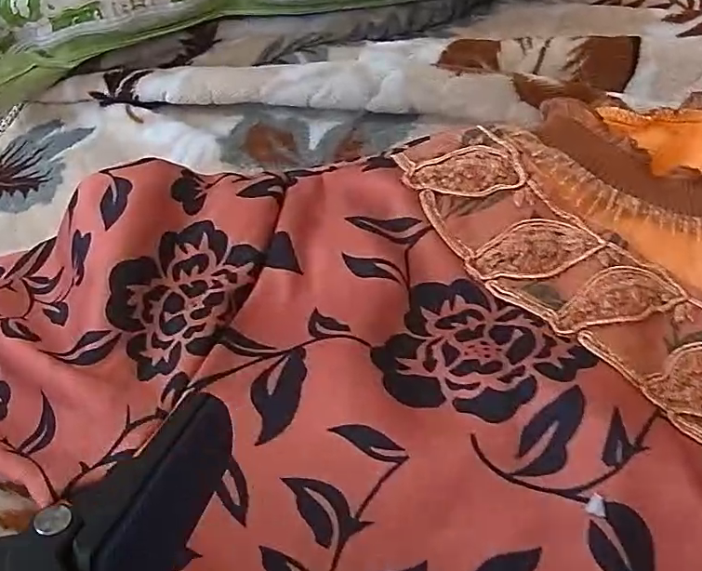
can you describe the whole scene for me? a salmon-pink piece of clothing with dark flowers and leaves is spread over a soft cream blanket with brown and grey patterns. its neckline has peach embroidered trim, with orange fabric showing inside. part of a black gripper is at the lower left, and some green and white fabric is in the top left corner.
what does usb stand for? universal serial bus
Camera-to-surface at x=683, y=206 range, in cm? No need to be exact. 21 cm
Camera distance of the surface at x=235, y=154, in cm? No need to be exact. 31 cm
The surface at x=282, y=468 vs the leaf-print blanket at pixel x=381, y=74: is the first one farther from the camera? no
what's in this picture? a pink garment with a dark floral print and a lacy orange neckline is lying on a fluffy patterned blanket, with a black gripper at the lower left.
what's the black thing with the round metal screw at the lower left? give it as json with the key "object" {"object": "gripper"}
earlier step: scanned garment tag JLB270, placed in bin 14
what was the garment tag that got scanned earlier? the garment tag was JLB270.
